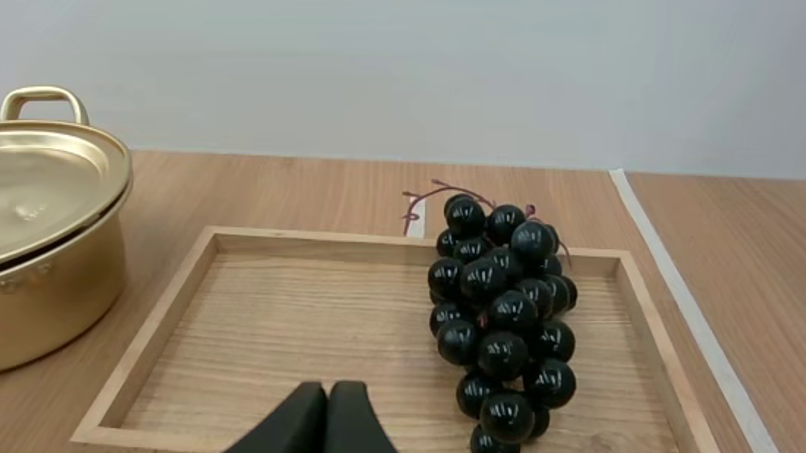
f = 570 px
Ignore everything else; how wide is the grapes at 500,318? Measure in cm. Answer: around 2.1 cm
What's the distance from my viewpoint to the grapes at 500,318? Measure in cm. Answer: around 24.0 cm
